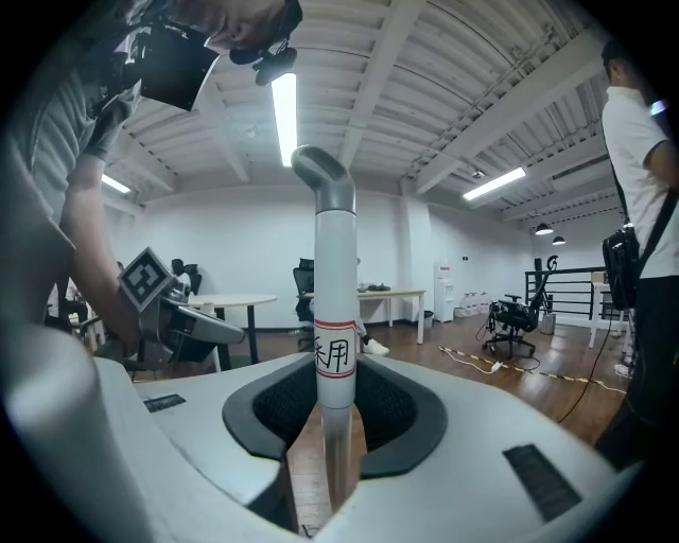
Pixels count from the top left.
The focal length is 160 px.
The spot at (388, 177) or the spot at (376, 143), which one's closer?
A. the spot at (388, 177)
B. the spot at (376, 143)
B.
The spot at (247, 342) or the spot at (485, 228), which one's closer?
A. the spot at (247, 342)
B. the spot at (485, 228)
A.
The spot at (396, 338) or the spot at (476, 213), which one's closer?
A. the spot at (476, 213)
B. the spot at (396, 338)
B.
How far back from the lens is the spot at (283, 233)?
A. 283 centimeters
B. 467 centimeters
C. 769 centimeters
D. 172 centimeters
A.
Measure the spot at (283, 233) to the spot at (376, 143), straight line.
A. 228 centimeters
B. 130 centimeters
A.
